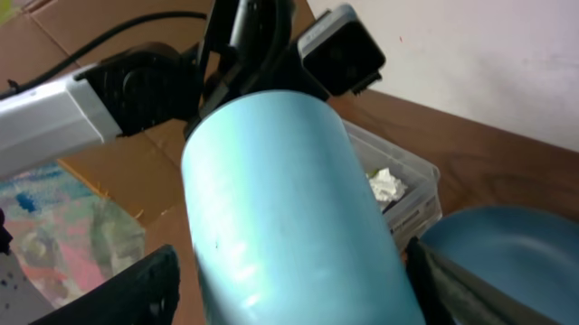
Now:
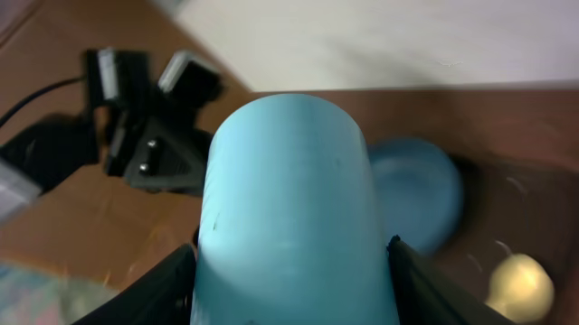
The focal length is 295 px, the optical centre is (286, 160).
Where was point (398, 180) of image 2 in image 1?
[519, 264]
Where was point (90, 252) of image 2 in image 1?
[132, 183]
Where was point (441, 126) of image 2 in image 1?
out of view
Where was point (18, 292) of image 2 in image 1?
[62, 196]
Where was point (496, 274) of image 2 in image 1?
out of view
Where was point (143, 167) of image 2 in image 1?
moved
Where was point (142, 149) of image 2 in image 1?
hidden
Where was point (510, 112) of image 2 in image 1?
out of view
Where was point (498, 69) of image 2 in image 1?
out of view
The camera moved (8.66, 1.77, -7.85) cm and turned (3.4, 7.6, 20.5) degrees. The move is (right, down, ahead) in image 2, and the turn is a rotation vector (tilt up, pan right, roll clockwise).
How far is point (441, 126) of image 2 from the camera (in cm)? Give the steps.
Match in image 1: out of view, so can't triangulate
Depth ≈ 46.7 cm
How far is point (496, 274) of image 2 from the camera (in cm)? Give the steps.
Match in image 1: out of view, so can't triangulate
Depth ≈ 31.1 cm
